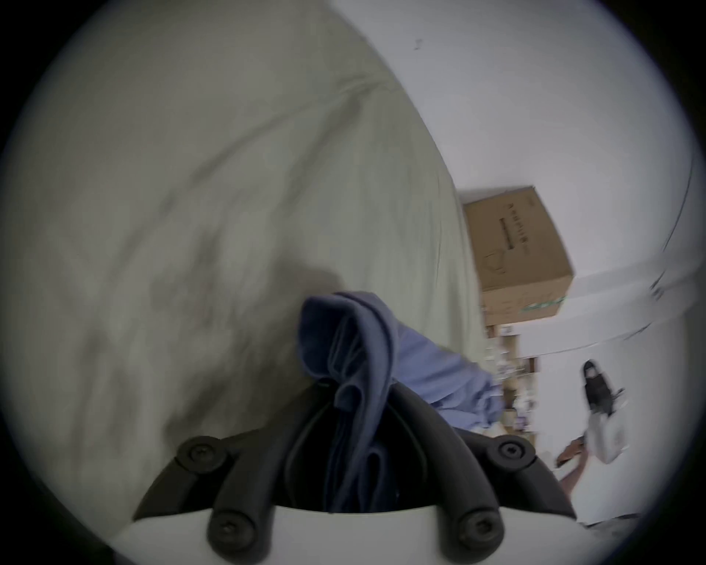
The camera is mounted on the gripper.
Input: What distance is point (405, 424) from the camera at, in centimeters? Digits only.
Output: 6.1
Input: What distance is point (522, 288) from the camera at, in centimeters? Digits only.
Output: 74.4
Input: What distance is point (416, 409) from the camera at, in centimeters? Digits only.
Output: 6.7
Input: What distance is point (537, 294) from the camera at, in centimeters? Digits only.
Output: 74.8
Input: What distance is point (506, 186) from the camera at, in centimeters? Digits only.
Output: 91.7
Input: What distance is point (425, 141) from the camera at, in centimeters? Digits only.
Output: 49.5
